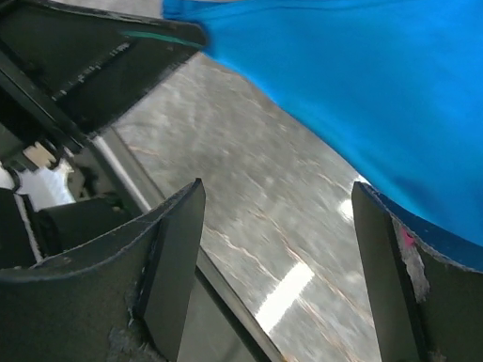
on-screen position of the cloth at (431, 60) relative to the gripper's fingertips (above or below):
Above.
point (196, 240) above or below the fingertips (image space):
Below.
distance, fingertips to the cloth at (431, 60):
3.9 in.
